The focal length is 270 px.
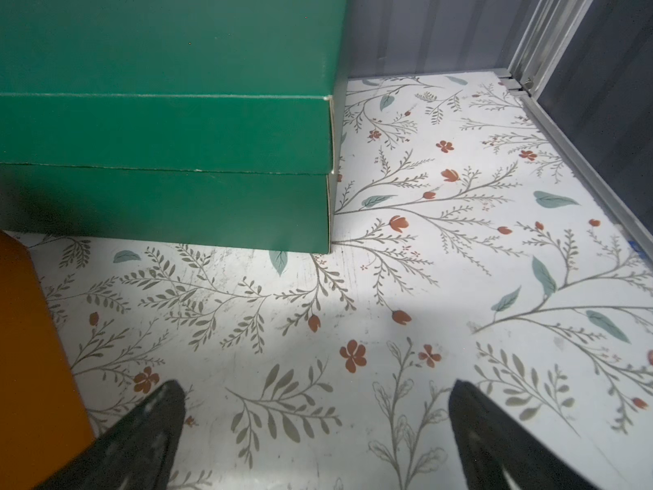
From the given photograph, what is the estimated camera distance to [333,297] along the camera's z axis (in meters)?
0.192

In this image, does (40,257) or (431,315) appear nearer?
(431,315)

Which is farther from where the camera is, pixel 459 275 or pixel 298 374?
pixel 459 275

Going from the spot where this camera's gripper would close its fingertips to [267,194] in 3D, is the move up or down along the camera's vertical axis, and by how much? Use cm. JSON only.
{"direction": "up", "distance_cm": 7.8}

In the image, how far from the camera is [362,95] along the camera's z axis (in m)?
0.336

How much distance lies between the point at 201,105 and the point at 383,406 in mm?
171

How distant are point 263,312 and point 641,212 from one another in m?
0.352

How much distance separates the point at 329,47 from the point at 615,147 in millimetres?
334

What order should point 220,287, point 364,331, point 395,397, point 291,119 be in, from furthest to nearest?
point 220,287
point 364,331
point 395,397
point 291,119

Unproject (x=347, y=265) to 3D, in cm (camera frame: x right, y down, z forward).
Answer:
(1.5, 1.4, 20.5)

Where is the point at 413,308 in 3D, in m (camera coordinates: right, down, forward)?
(0.058, 0.039, 0.186)

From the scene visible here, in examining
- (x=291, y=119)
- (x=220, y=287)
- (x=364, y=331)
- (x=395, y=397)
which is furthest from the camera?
(x=220, y=287)

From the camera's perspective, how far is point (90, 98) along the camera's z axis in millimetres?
126

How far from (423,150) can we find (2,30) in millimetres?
325

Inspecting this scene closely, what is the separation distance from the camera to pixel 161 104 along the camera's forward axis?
0.410ft

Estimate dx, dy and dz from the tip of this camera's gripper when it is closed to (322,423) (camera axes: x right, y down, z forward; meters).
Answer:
(-0.001, 0.041, 0.055)

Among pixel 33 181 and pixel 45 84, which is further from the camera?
pixel 33 181

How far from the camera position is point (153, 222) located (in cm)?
20.3

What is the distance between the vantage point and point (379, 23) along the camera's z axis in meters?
0.348

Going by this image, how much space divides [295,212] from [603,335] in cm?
20.3

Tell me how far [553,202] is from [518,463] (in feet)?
0.753

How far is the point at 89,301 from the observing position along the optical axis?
0.636 ft

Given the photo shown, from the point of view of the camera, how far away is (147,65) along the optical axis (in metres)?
0.136

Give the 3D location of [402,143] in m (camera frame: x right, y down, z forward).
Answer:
(0.077, -0.097, 0.282)

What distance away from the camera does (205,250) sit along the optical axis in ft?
0.712

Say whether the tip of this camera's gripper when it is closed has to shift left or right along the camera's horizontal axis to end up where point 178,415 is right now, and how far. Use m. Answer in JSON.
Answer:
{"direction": "left", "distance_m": 0.046}

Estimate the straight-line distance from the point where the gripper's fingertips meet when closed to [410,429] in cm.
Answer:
8.2
